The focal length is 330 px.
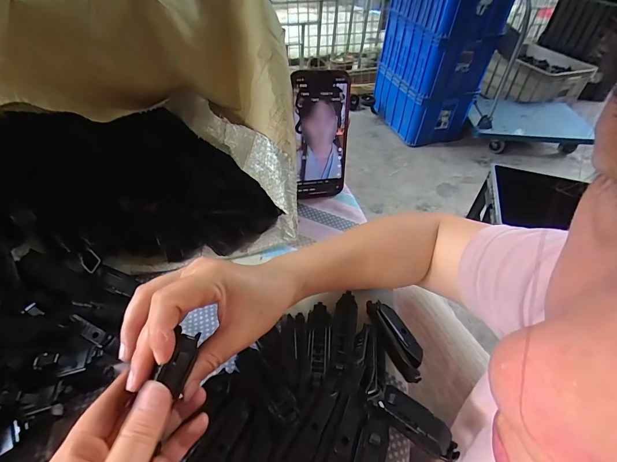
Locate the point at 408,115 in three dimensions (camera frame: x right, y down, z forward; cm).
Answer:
(68.2, -78.9, 227.6)

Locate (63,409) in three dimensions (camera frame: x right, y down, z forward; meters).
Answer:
(-0.193, 0.141, 0.262)

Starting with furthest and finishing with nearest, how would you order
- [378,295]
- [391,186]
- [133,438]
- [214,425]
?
[391,186] → [378,295] → [214,425] → [133,438]

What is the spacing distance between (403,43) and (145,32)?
2.344m

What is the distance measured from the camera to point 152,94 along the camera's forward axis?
385 mm

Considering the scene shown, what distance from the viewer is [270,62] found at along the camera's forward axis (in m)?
0.364

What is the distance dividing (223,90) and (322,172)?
0.160m

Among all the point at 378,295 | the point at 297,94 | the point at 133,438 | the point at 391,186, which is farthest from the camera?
the point at 391,186

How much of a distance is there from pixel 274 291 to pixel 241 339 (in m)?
0.042

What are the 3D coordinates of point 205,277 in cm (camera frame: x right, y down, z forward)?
(-6.7, 3.0, 21.7)

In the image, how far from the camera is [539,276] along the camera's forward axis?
256 millimetres

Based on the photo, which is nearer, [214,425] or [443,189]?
[214,425]

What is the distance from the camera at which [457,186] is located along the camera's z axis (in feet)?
6.273

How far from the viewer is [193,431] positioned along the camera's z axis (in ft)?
0.713

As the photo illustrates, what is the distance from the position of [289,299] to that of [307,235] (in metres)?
0.161

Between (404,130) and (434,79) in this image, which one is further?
(404,130)

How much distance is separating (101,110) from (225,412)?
12.66 inches

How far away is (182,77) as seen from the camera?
382 millimetres

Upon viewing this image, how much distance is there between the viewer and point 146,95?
0.383 m

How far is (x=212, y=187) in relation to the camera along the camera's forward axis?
41.5cm

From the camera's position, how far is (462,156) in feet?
7.108

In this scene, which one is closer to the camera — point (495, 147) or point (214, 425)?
point (214, 425)

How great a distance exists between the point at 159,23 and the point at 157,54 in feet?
0.107
